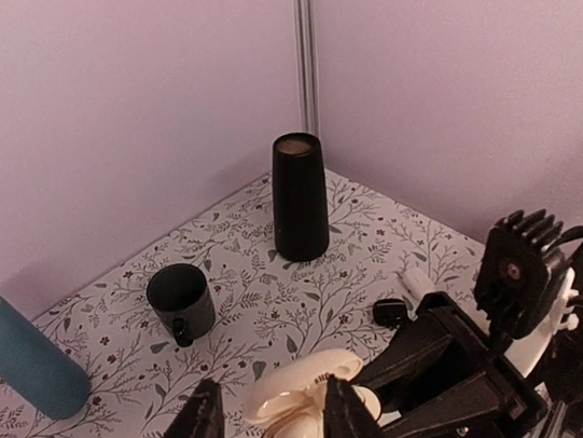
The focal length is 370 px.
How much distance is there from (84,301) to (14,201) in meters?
0.225

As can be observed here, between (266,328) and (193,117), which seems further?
(193,117)

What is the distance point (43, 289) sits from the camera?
550 millimetres

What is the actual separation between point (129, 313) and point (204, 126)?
36.8 cm

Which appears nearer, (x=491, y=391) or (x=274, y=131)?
(x=491, y=391)

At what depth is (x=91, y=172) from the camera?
54.1 cm

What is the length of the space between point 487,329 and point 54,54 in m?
0.584

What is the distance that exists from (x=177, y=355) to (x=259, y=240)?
269 mm

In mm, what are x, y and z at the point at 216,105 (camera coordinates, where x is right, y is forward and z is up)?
(-143, 672, 218)

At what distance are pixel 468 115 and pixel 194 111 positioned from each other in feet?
1.635

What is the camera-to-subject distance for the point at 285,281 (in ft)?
2.007

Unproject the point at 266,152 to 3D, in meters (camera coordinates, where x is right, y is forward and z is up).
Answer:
(-0.056, 0.829, 0.151)

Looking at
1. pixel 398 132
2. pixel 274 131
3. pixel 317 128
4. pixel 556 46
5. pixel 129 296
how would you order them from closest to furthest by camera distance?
pixel 556 46 → pixel 129 296 → pixel 398 132 → pixel 274 131 → pixel 317 128

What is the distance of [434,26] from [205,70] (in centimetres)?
41.7

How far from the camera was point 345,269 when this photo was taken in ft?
2.044

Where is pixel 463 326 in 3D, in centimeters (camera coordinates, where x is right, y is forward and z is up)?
(9.4, 18.1, -5.9)

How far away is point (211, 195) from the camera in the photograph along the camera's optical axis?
0.764 meters

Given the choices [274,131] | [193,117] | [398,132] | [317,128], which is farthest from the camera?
[317,128]

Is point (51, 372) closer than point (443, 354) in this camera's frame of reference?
No

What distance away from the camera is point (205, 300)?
49.7 cm

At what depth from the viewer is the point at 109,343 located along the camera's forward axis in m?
0.520

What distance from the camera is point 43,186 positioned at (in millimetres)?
486

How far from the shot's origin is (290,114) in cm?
83.5
